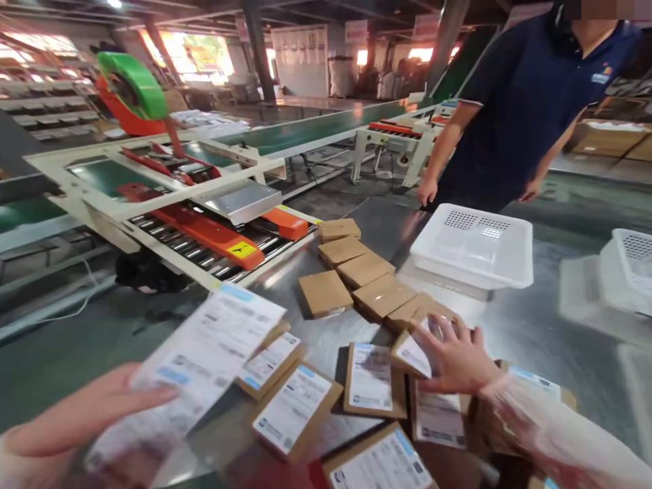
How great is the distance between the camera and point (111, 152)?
802 mm

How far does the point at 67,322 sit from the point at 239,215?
152.0 cm

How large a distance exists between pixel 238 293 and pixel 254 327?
5.0 cm

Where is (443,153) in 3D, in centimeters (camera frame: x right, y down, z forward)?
(47.6, -48.9, 85.7)

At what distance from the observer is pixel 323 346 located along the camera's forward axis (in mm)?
523

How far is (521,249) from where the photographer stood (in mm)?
615

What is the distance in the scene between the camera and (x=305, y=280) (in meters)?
0.613

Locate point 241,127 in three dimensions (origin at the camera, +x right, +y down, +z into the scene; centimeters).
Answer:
(-90.3, -165.8, 237.4)

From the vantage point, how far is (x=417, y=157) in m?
1.891

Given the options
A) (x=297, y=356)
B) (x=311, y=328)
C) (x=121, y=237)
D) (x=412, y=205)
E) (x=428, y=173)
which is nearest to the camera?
(x=297, y=356)

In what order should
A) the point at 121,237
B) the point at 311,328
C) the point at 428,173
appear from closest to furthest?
the point at 311,328 → the point at 121,237 → the point at 428,173

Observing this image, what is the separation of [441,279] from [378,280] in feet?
0.722

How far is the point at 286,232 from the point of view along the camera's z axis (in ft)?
2.663

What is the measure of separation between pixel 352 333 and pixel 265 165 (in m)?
0.774

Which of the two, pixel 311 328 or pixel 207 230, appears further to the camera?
pixel 207 230

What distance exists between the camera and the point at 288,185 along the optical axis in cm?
307.8

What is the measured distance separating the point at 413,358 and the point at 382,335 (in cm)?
19.9

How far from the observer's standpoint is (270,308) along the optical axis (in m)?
0.237

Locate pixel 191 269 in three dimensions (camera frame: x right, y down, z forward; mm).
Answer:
(-442, 112, 733)

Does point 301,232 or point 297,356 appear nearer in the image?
point 297,356

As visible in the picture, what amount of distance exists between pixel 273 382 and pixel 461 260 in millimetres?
709

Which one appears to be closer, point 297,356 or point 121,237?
point 297,356

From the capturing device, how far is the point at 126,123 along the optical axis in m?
1.996
